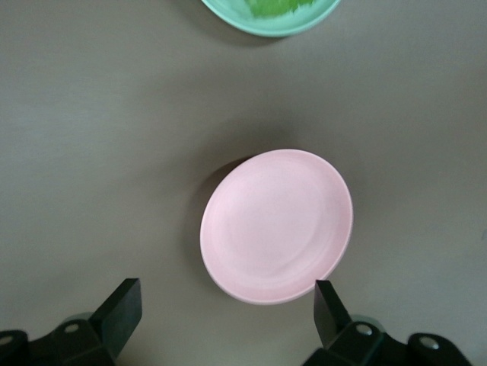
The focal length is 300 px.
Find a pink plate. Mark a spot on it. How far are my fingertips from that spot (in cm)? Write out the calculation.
Where the fingertips would meet: at (227, 298), depth: about 16.4 cm
Pink plate: at (276, 225), depth: about 38.9 cm
Ahead = object depth - fingertip depth = 38.9 - 16.4 = 22.5 cm
Right of the fingertips: about 5.1 cm
Down from the fingertips: about -1.1 cm
Total distance = sqrt(ahead^2 + right^2 + down^2) = sqrt(22.5^2 + 5.1^2 + (-1.1)^2) = 23.1 cm
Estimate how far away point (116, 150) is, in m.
0.320
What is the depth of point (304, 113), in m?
0.367
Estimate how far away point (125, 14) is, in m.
0.291
